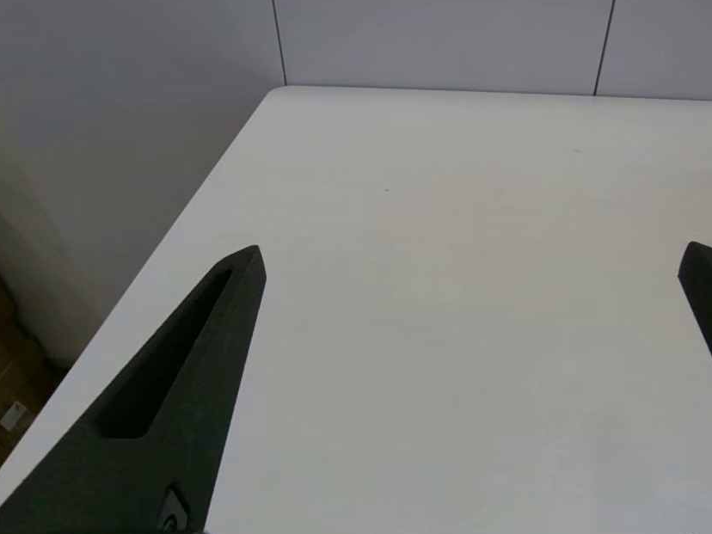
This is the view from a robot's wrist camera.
**The surface at (x=142, y=35) — depth?
(A) 0.66 meters (B) 0.34 meters**
(A)

**the surface at (x=83, y=271) or the surface at (x=205, y=16) nearer to camera
(A) the surface at (x=83, y=271) (B) the surface at (x=205, y=16)**
(B)

**Out of the surface at (x=404, y=194) and the surface at (x=613, y=461), which is closer in?
(A) the surface at (x=404, y=194) (B) the surface at (x=613, y=461)**
(B)

**Straight-line distance, the surface at (x=83, y=271) to the surface at (x=613, y=461)?
(A) 0.41 meters (B) 0.84 meters (C) 0.20 meters (D) 0.10 meters**
(B)

